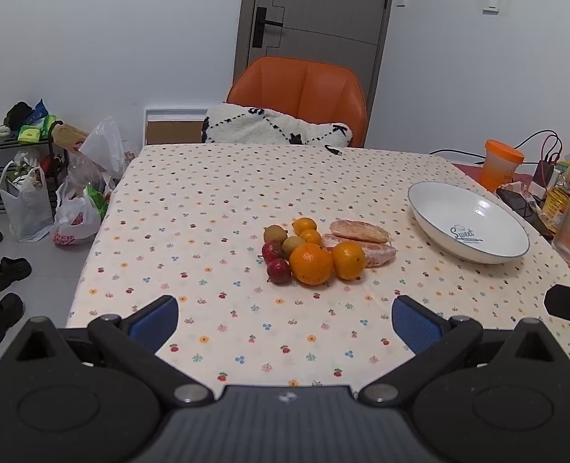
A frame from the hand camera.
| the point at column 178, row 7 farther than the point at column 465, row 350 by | 50.1 in |
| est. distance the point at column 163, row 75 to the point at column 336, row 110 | 41.9 in |
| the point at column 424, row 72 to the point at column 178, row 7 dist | 52.6 in |
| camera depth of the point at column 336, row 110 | 41.3 in |
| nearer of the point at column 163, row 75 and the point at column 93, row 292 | The point at column 93, row 292 |
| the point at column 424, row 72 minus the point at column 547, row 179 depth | 29.1 in |
